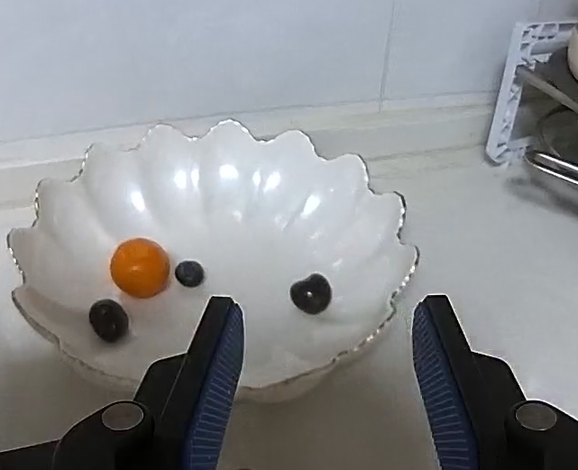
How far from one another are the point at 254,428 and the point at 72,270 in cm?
18.0

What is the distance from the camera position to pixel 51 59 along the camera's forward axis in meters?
0.438

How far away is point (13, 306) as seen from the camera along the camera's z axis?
0.402 metres

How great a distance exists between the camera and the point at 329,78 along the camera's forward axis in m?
0.526

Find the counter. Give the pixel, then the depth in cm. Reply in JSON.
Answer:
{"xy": [545, 354], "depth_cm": 37.9}

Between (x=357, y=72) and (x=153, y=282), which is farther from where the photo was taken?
(x=357, y=72)

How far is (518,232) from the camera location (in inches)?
19.41

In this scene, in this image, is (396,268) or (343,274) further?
(343,274)

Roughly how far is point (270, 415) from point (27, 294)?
0.172 m

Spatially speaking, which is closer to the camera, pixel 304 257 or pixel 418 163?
pixel 304 257

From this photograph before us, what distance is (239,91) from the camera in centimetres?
51.0

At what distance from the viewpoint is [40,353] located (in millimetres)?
370

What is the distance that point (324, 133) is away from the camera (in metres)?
0.551

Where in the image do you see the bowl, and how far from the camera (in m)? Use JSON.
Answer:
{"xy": [221, 191], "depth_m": 0.484}

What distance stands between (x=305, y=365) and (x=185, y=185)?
20.8 cm

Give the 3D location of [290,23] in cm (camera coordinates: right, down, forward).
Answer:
(0.0, -19.1, 47.9)

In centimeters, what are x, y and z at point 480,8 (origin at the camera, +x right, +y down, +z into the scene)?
(19.8, -23.2, 51.7)

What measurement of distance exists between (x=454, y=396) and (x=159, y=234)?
0.403 meters

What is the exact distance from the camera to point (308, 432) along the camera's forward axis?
33.5 cm
